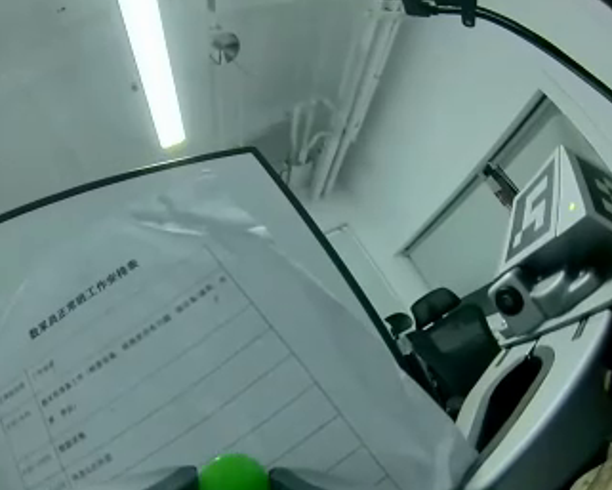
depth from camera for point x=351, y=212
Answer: 335.4 centimetres
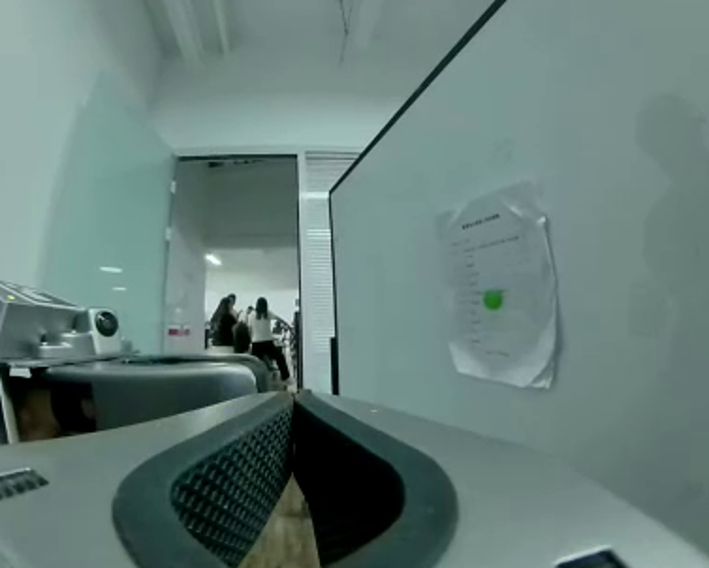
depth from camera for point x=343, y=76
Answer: 192.8 centimetres
